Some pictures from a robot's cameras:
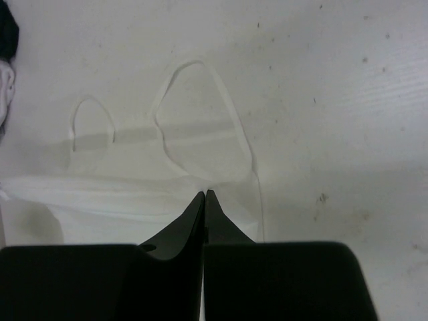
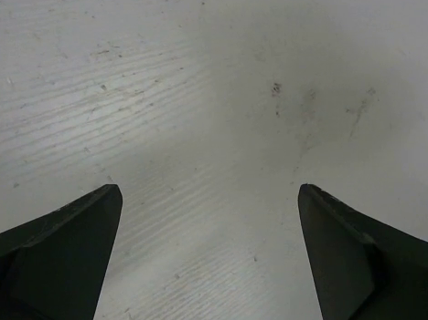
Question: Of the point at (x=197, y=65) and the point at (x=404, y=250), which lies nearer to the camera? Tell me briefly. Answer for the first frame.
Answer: the point at (x=404, y=250)

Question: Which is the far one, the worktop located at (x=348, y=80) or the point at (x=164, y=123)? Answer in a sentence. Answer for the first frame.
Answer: The more distant is the point at (x=164, y=123).

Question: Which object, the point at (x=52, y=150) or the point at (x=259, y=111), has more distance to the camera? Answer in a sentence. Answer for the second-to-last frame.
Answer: The point at (x=52, y=150) is deeper.

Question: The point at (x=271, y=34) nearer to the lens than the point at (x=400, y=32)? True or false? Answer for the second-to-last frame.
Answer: false

